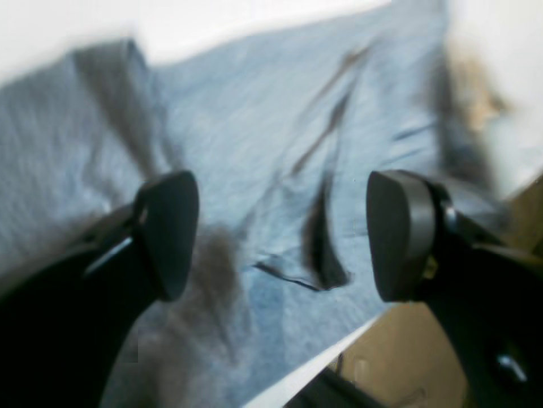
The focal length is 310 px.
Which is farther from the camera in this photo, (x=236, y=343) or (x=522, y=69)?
(x=522, y=69)

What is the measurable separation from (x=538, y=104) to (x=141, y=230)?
18.08 inches

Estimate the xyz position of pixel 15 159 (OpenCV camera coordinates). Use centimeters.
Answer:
(-12.4, -2.1, 15.5)

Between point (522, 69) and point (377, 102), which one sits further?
point (522, 69)

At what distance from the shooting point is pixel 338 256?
22.4cm

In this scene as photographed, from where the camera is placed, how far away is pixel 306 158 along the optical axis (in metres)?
0.221

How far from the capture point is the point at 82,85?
0.556 feet

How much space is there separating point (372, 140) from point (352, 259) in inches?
3.71

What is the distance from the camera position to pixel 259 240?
8.27 inches

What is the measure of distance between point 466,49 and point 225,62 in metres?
0.250

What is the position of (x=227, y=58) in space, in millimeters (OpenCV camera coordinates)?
(-28, -95, 204)

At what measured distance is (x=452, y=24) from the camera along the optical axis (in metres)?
0.281

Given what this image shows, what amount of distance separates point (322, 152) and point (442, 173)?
4.74 inches

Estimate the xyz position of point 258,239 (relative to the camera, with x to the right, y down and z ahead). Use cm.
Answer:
(-0.9, 2.4, 21.0)

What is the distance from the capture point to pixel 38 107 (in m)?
0.160

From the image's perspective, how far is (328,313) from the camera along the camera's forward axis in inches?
8.76

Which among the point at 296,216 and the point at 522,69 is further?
the point at 522,69

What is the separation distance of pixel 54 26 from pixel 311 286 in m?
0.216

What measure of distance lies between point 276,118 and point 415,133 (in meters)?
0.125

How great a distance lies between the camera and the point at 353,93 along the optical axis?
236mm

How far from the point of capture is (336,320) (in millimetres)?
224
